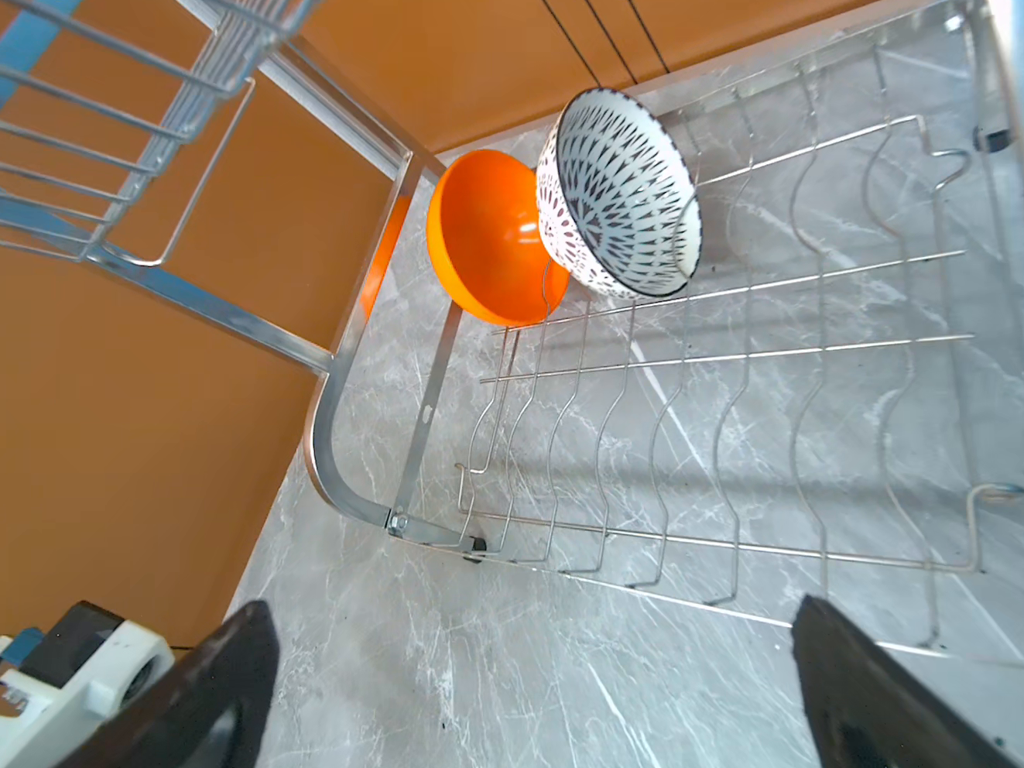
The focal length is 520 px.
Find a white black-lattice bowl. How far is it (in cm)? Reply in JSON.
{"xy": [615, 193], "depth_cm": 33.9}
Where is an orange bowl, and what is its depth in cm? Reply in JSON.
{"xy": [497, 270], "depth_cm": 36.1}
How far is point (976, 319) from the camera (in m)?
0.25
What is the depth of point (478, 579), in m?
0.37
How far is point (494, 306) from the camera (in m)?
0.33
